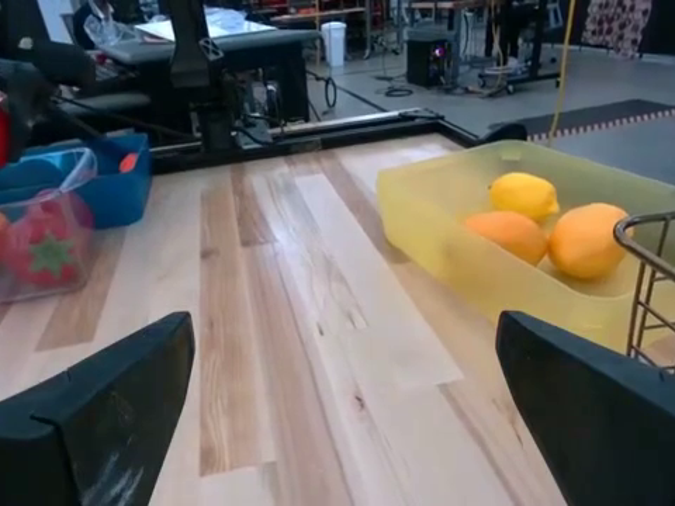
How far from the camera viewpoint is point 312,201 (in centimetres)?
57.4

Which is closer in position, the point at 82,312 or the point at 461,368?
the point at 461,368

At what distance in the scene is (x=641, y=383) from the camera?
0.073 metres

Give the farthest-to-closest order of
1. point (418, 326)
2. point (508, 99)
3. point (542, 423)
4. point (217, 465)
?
point (508, 99)
point (418, 326)
point (217, 465)
point (542, 423)

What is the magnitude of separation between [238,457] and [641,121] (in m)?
4.232

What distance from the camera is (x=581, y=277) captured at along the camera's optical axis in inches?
15.03

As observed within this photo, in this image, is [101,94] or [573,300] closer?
[573,300]

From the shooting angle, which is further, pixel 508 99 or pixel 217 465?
pixel 508 99

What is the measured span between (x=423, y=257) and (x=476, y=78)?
15.741 feet

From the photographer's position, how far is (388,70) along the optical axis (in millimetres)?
5351

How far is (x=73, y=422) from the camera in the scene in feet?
0.191

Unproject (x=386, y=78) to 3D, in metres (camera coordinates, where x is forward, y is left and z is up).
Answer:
(5.148, -0.533, 1.954)

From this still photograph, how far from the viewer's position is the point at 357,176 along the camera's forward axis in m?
0.642

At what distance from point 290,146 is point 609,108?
4046 millimetres

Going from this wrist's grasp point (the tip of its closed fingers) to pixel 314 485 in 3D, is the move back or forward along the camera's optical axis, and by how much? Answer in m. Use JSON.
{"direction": "forward", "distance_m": 0.133}

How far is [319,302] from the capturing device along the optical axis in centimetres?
38.6

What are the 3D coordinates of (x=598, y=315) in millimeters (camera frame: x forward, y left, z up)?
(269, -148, -36)

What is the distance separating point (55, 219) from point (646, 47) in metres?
6.125

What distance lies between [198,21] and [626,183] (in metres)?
0.561

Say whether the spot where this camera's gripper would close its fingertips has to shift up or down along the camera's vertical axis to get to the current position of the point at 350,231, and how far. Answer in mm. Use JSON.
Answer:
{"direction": "up", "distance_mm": 43}

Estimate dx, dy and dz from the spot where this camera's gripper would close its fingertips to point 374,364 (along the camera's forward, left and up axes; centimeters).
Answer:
(21.1, -2.3, -5.9)

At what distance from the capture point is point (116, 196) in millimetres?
528

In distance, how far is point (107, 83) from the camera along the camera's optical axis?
1.004 metres

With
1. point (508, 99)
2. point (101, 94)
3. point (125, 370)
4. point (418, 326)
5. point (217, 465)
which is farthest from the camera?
point (508, 99)

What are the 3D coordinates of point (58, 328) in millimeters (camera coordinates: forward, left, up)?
(373, 240, -65)

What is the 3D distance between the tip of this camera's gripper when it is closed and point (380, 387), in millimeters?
206

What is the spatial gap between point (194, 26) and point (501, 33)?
4603mm
